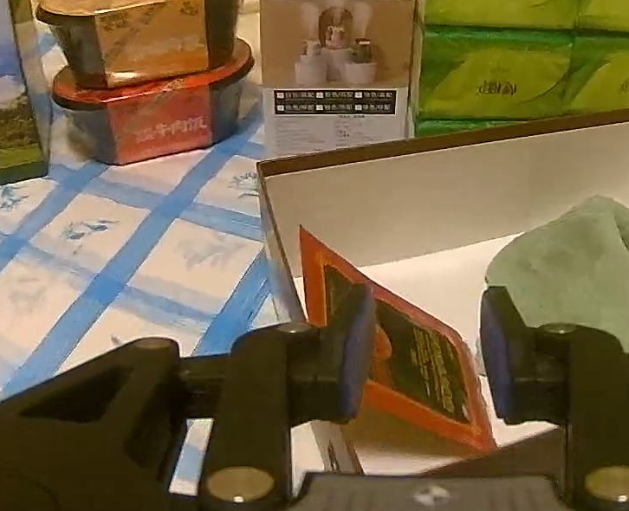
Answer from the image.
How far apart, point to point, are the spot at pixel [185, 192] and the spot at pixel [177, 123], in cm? 7.4 cm
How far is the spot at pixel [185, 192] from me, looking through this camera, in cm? 59.6 cm
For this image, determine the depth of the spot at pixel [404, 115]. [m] 0.567 m
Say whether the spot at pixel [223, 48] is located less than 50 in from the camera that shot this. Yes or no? yes
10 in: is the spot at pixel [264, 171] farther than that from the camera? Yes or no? yes
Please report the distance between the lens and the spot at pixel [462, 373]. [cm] 41.9 cm
